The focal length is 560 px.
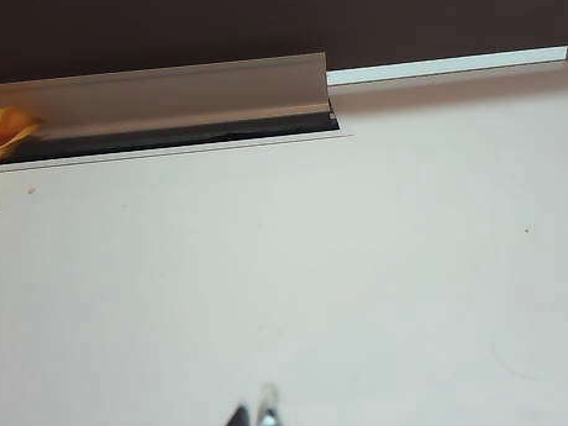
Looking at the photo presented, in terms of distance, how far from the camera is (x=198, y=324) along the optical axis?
0.339 m

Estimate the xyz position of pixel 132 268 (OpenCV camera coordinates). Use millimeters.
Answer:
(-105, 39, 398)

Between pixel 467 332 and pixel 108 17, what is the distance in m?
0.506

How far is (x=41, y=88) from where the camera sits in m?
0.625

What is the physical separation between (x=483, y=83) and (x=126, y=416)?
54.1cm

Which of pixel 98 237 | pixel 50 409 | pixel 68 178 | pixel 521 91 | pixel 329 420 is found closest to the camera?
pixel 329 420

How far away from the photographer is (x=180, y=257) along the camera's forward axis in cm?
40.2

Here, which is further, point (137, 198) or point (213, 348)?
point (137, 198)

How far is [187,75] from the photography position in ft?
2.056

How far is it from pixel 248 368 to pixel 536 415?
0.473ft

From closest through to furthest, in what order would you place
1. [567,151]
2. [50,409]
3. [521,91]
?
[50,409]
[567,151]
[521,91]

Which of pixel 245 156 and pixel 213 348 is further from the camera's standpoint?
pixel 245 156

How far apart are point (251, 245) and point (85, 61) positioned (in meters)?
0.361

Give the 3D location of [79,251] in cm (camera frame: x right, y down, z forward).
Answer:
(-15.1, 2.8, 42.4)

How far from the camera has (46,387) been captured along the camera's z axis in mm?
309

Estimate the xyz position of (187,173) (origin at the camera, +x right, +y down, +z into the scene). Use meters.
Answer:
(-0.089, -0.037, 0.521)

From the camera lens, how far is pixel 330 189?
0.467 metres

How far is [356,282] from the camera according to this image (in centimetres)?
35.8

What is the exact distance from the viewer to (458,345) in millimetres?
302

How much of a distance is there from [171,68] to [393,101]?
25.0 centimetres

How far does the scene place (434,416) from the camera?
26.5cm

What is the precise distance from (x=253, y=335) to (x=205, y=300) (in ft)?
0.157

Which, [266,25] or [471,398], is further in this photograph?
[266,25]
